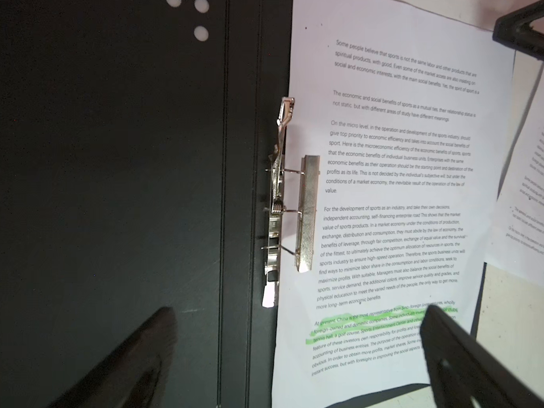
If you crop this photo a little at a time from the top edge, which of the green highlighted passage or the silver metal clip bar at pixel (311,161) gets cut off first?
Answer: the silver metal clip bar
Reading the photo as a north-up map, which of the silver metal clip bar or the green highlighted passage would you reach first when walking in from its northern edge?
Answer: the silver metal clip bar
